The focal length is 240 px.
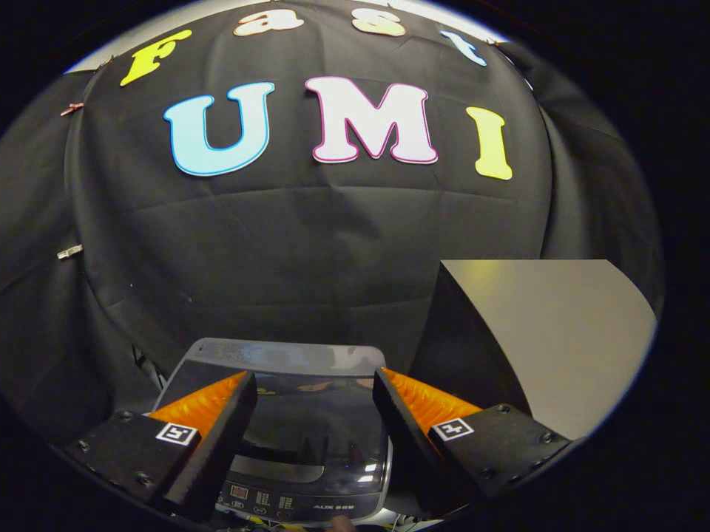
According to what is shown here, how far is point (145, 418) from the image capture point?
4.8cm

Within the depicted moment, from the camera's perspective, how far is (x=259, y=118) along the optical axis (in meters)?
0.479

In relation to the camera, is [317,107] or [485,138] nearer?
[317,107]

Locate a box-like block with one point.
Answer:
(546,332)

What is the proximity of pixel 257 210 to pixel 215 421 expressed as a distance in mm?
604

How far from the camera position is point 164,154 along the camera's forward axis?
0.445 m

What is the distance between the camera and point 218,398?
0.093 metres

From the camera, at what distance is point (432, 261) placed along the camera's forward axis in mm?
747

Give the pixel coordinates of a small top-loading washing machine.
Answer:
(287, 443)

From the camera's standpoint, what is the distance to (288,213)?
608mm

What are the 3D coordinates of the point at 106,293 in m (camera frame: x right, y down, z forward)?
(-0.906, 0.107, 0.531)

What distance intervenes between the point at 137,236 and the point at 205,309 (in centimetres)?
36.6

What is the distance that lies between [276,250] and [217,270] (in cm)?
19.6

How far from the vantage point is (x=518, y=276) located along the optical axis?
21.9 centimetres

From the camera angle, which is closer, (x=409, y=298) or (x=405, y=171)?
(x=405, y=171)

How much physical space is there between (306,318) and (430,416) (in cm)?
70.1

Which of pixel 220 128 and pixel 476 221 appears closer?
pixel 220 128

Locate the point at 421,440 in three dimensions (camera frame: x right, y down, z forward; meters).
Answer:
(0.031, 0.077, 0.068)

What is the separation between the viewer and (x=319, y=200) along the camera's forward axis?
609mm
